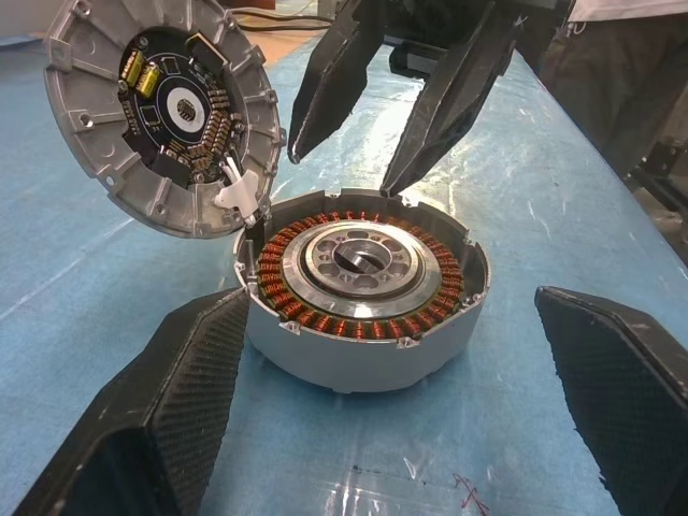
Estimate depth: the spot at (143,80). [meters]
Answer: The camera sees the spot at (143,80) at a depth of 0.125 m.
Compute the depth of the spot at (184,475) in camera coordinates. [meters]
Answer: The distance from the camera to the spot at (184,475) is 0.065 m.
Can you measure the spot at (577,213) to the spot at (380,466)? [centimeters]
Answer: The direct distance between the spot at (577,213) and the spot at (380,466) works out to 21.2 cm.
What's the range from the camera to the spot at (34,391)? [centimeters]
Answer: The distance between the lens and the spot at (34,391) is 14.0 cm.
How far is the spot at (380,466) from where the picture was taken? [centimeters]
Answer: Measured from the camera, the spot at (380,466) is 13.2 cm away.
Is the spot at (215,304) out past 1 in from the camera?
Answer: yes
